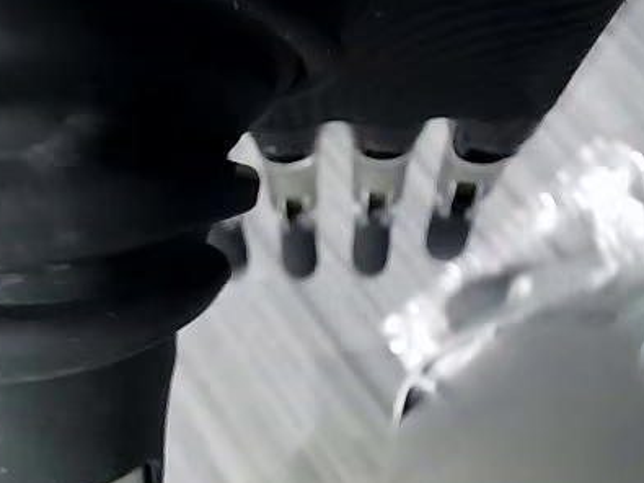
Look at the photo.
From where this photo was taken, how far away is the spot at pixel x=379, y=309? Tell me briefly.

It's roughly 60.3 cm from the lens.

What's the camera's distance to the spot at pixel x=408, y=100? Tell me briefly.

Somewhere near 9.6 cm.

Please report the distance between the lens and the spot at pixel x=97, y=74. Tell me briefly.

4.8 cm, roughly.

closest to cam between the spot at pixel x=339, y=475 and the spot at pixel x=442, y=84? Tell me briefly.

The spot at pixel x=442, y=84, by the look of it.

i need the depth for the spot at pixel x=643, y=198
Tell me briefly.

The depth is 52.9 cm.

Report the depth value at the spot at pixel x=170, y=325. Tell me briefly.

That's 6.5 cm.

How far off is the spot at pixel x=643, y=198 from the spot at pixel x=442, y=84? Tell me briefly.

They're about 53.3 cm apart.

